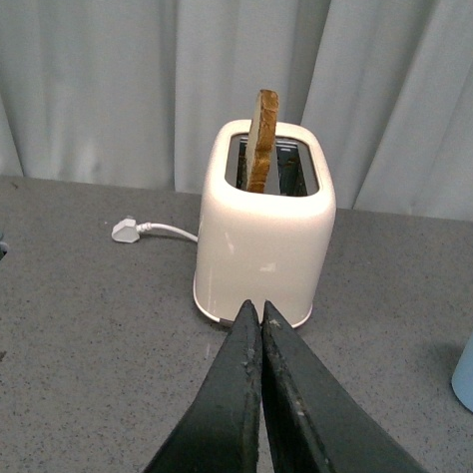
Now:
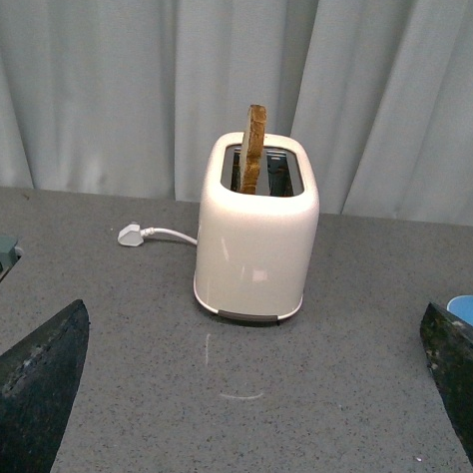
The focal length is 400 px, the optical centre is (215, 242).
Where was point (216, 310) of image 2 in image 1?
[217, 319]
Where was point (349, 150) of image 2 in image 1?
[364, 140]
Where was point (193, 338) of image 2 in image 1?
[191, 349]
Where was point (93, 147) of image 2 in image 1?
[86, 133]
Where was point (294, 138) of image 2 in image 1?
[306, 127]
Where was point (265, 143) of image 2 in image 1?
[276, 133]
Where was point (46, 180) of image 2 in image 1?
[36, 167]
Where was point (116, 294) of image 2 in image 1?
[108, 297]
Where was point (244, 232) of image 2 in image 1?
[251, 235]
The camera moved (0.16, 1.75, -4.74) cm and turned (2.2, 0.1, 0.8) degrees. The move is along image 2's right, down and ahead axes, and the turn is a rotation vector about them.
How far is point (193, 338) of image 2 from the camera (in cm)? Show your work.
Same point in image 1: (191, 349)
Lens distortion: small
Corrected for the turn = (191, 349) rotated by (-2.2, -0.1, -0.8) degrees = (192, 366)
Shift in y = 366 − 338 = 28 px
Pixels from centre = 366 − 242 = 124 px
Depth = (focal length × move down − pixels from centre × move ahead) ÷ shift = (400 × 1.75 − 124 × (-4.74)) ÷ 28 = (700 − (-587.76)) ÷ 28 = 1287.76 ÷ 28 = 46.0 cm
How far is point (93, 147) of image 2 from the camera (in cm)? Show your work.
Same point in image 1: (86, 133)
Lens distortion: small
Corrected for the turn = (86, 133) rotated by (-2.2, -0.1, -0.8) degrees = (85, 151)
Shift in x = 85 − 93 = -8 px, too small to triangulate
Depth ≈ 70.9 cm
